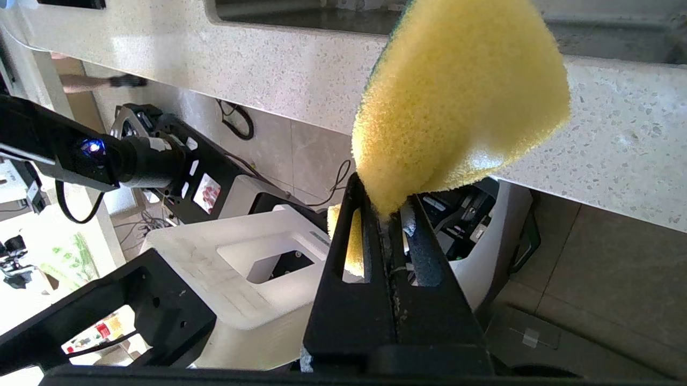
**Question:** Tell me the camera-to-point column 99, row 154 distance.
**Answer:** 0.5 m.

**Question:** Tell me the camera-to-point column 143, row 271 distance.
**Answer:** 0.3 m.

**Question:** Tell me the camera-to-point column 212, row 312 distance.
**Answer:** 0.3 m.

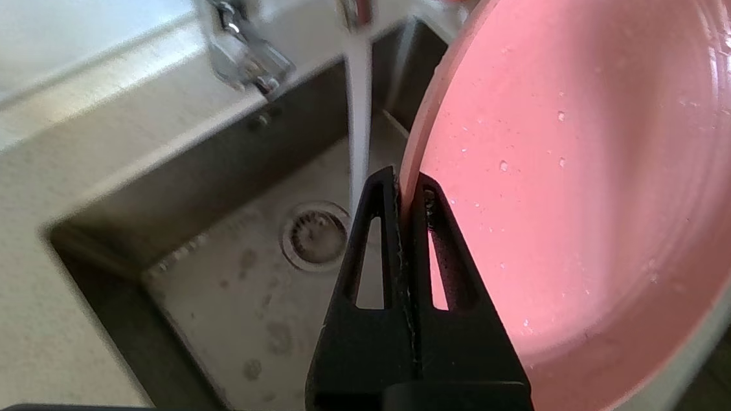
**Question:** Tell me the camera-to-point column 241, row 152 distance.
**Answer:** 0.5 m.

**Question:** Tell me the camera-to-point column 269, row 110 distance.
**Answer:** 0.5 m.

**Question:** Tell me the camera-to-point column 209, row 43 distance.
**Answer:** 0.4 m.

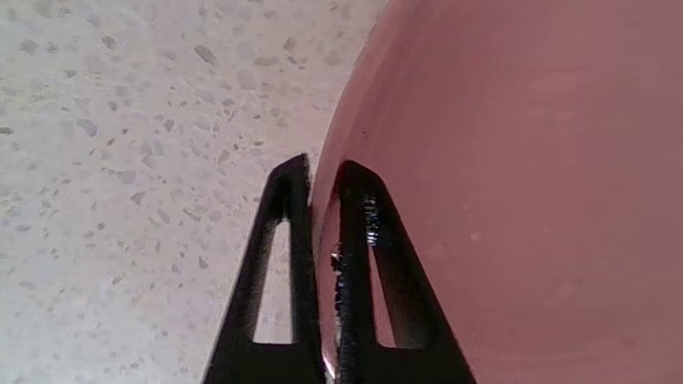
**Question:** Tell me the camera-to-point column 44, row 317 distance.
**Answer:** 0.2 m.

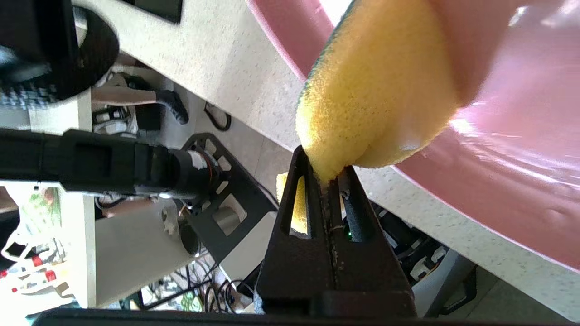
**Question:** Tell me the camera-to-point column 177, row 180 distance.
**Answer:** 0.5 m.

